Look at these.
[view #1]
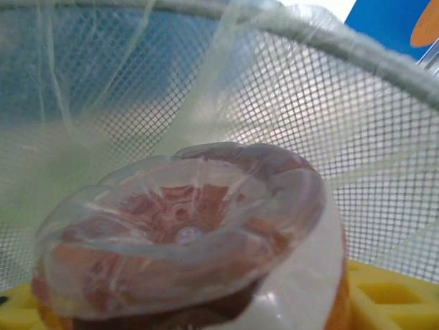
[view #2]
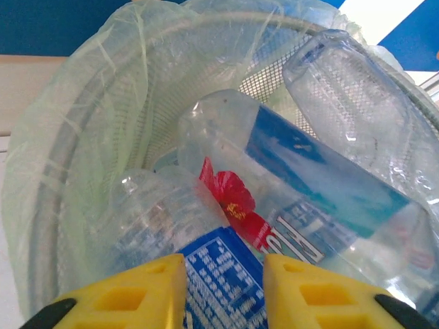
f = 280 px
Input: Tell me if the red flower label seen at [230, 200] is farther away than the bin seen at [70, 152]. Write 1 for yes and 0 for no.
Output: 1
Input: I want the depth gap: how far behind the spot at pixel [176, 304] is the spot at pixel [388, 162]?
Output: about 9.4 centimetres
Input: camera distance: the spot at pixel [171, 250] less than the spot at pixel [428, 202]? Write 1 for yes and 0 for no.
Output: 1
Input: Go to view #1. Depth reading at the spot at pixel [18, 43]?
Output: about 9.0 centimetres
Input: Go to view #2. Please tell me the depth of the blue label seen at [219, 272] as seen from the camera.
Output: about 10.0 centimetres
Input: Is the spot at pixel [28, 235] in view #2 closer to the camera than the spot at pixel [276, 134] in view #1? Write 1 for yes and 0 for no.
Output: 1
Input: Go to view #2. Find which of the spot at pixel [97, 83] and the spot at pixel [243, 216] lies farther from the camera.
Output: the spot at pixel [243, 216]
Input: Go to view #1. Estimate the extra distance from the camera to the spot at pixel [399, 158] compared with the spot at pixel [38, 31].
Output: about 2.8 centimetres
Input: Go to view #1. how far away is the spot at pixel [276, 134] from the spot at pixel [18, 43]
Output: about 11.4 centimetres
